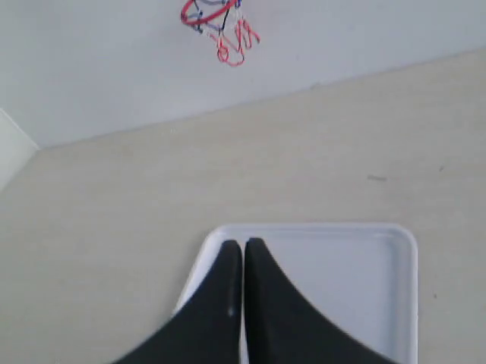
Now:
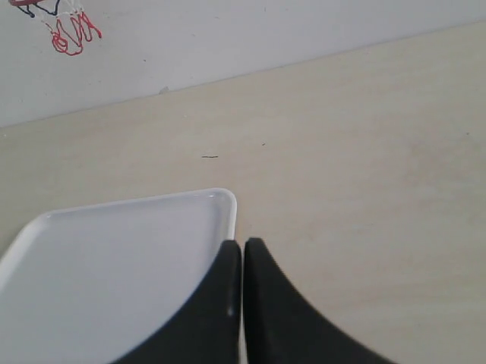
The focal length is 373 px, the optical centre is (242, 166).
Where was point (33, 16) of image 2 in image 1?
[201, 32]
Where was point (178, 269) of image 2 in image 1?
[359, 312]
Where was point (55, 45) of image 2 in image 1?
[219, 56]
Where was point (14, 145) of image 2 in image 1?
[185, 146]
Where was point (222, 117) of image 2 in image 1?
[387, 129]
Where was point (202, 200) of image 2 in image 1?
[375, 234]
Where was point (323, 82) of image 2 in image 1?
out of view
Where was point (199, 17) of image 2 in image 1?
[362, 15]
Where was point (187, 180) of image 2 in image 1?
[355, 207]
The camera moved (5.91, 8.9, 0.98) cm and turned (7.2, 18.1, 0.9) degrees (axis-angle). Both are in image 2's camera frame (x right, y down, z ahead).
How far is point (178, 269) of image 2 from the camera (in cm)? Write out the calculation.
Same point in image 1: (359, 312)
Lens distortion: small
Without the rotation = (359, 312) rotated by (-7.2, -18.1, -0.9) degrees = (243, 360)
Disparity in y = 360 − 269 = 91 px
Pixels from centre = 360 − 166 = 194 px
Depth = (focal length × move down − pixels from centre × move ahead) ÷ disparity = (373 × 8.9 − 194 × 0.98) ÷ 91 = (3319.7 − 190.12) ÷ 91 = 3129.58 ÷ 91 = 34.4 cm
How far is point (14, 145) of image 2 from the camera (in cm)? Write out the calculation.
Same point in image 1: (185, 146)
Lens distortion: small
Without the rotation = (185, 146) rotated by (-7.2, -18.1, -0.9) degrees = (53, 196)
Disparity in y = 196 − 145 = 51 px
Pixels from centre = 196 − 166 = 30 px
Depth = (focal length × move down − pixels from centre × move ahead) ÷ disparity = (373 × 8.9 − 30 × 0.98) ÷ 51 = (3319.7 − 29.4) ÷ 51 = 3290.3 ÷ 51 = 64.5 cm
